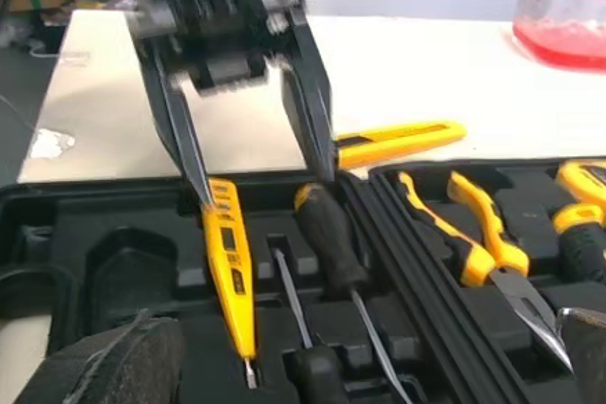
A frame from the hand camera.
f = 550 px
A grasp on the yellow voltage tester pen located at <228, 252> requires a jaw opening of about 16 mm.
